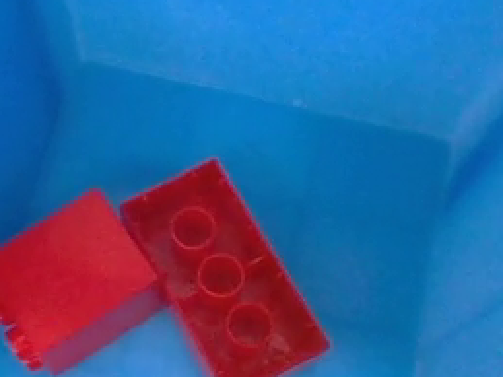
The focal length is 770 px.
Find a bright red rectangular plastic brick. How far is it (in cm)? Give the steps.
Position in the image: (70, 284)
Opposite edges: (6, 324), (135, 244)
Size in the image = sqrt((135 - 6)^2 + (324 - 244)^2) = 152 px
True size ≈ 4.1 cm
Distance from the camera = focal length * true size / size in the image = 770 * 4.1 / 152 = 20.8 cm
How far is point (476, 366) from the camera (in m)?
0.18
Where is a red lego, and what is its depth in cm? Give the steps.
Position in the image: (243, 313)
Opposite edges: (169, 182), (279, 374)
Size in the image = sqrt((279 - 169)^2 + (374 - 182)^2) = 221 px
True size ≈ 6.3 cm
Distance from the camera = focal length * true size / size in the image = 770 * 6.3 / 221 = 22.0 cm
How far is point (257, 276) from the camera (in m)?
0.21
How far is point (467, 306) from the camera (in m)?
0.19
